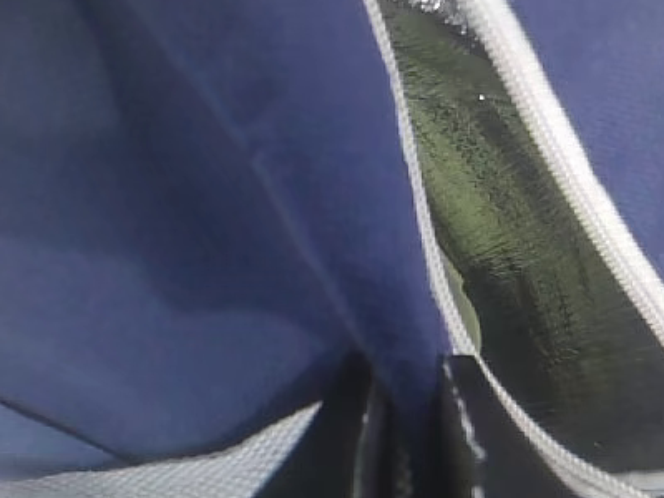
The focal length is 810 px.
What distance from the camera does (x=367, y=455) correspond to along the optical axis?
90 mm

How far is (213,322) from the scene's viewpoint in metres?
0.129

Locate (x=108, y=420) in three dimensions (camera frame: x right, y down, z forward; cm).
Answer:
(-3.6, 2.7, 13.7)

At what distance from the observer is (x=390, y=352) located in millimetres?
107

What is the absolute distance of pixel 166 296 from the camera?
0.129 meters

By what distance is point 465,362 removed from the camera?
0.366 ft

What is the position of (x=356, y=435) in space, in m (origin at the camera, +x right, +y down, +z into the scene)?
(0.003, 0.021, 0.092)

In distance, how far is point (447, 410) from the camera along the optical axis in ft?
0.323

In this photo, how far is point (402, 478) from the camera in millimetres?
104

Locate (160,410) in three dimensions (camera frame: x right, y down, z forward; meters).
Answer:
(-0.027, 0.026, 0.135)

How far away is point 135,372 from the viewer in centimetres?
13.3

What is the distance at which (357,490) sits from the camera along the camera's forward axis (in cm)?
8.3
